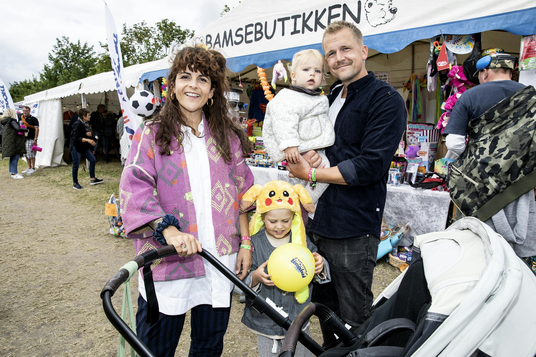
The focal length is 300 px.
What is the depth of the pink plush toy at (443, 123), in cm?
332.4
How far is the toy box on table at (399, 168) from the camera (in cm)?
381.2
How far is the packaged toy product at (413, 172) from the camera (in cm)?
379.1
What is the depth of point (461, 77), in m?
3.166
